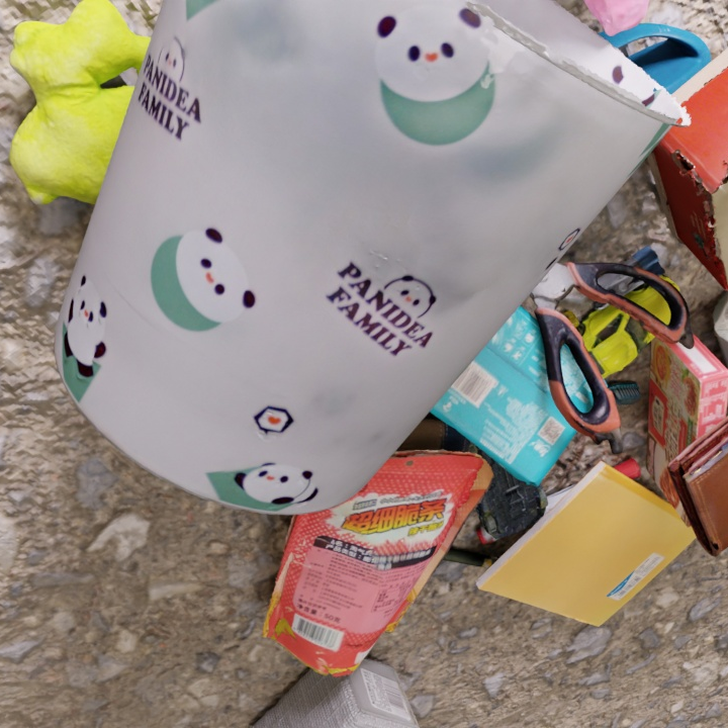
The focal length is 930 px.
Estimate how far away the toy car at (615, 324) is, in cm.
67.5
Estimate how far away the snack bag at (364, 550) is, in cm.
66.0
